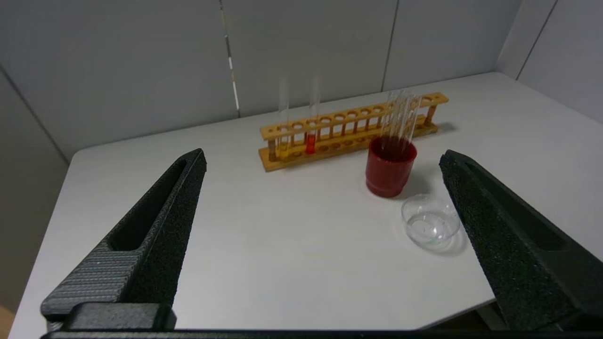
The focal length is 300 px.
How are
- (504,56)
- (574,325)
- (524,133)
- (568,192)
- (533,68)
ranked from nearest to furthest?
(574,325) < (568,192) < (524,133) < (533,68) < (504,56)

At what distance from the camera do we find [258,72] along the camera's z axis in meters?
0.72

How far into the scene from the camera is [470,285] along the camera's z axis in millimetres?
426

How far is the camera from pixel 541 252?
0.244 ft

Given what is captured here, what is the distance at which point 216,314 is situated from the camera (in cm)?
40.4

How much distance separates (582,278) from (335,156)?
0.57 metres

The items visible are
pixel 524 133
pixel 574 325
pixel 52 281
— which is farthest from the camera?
pixel 524 133

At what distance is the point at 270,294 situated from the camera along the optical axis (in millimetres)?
422

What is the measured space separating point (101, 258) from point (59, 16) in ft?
2.12

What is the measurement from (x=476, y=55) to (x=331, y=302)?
0.85m

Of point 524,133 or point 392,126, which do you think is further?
point 524,133

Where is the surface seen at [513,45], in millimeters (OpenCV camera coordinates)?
(618, -350, 865)

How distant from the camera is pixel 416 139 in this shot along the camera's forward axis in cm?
67.0

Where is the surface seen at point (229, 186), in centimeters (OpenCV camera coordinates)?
(-13.1, 3.6, 57.5)

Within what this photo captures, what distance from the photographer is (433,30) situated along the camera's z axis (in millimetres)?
785

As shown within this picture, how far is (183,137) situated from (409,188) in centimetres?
49.1

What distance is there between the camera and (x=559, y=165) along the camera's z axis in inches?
23.50

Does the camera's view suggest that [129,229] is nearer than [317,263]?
Yes

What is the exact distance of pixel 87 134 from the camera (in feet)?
2.23

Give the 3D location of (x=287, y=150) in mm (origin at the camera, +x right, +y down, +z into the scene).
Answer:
(-23, -33, 621)

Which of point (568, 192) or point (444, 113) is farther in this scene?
point (444, 113)

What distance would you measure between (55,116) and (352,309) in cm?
69.0
